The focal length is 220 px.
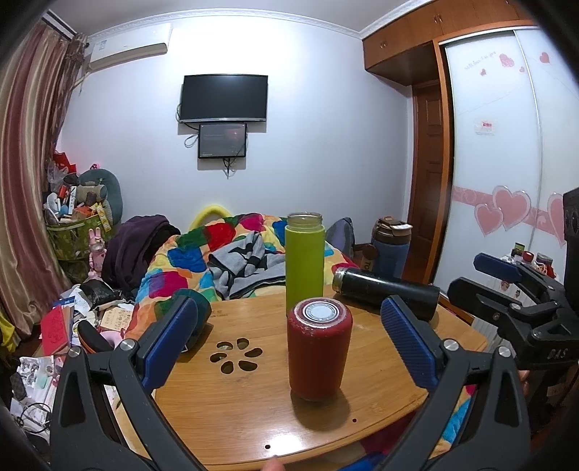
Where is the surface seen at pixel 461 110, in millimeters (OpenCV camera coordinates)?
(1222, -879, 1029)

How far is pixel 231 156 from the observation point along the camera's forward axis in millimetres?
1741

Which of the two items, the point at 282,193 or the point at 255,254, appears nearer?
the point at 255,254

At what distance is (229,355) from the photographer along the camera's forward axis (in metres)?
0.28

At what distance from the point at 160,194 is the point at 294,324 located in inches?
75.96

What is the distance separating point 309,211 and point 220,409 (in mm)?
2047

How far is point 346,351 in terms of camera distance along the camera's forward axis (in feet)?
0.62

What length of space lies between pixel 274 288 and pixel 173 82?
1939 mm

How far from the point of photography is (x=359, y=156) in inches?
85.18

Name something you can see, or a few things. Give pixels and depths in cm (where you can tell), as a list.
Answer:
- black flask [385,292]
- red cup [318,348]: 17.0 cm
- tall green bottle [303,263]: 33.5 cm
- round wooden table [379,395]: 20.6 cm

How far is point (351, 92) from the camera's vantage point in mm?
1919

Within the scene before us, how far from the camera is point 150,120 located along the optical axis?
1457mm

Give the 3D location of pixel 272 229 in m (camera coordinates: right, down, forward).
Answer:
(-0.084, -0.029, 1.107)

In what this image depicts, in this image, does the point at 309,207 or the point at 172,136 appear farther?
the point at 309,207

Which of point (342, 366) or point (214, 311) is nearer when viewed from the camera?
point (342, 366)

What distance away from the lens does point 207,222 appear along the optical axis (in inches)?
74.57

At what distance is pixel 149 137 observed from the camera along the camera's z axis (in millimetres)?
1505

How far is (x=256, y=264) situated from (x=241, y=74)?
5.513 ft
